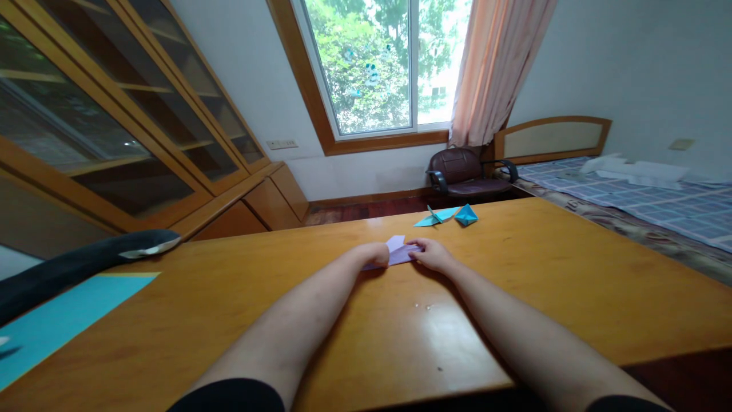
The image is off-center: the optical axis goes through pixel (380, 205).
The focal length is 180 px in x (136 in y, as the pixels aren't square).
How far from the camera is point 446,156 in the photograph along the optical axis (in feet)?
5.442

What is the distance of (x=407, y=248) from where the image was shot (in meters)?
0.447

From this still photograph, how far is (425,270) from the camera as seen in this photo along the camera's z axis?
0.424 meters

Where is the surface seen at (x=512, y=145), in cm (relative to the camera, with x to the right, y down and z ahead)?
(119.7, -72.9, 162.6)

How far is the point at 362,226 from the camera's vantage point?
579 mm

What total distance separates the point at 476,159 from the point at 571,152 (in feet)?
2.934

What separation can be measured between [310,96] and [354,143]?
1.728ft

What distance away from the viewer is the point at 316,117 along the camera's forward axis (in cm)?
145.3

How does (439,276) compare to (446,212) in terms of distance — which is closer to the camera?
(439,276)

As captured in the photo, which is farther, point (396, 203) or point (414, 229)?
point (396, 203)

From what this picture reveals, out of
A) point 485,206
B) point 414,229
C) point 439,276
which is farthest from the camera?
point 485,206

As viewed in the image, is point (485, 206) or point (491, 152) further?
point (491, 152)

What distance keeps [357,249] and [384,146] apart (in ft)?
5.228

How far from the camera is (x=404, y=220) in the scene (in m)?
0.604

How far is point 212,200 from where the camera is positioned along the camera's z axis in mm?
919

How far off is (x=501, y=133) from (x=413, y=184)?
3.182 ft

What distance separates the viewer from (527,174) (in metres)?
1.495

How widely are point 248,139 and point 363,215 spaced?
1.309 metres

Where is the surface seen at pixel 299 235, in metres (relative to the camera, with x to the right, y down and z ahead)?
(-0.254, 0.126, 0.561)

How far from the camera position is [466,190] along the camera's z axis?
4.513 feet

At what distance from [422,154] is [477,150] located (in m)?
0.509

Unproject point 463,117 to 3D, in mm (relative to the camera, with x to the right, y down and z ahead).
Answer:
(695, -982, 1494)

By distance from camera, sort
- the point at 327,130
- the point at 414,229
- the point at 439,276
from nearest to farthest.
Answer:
the point at 439,276 < the point at 414,229 < the point at 327,130
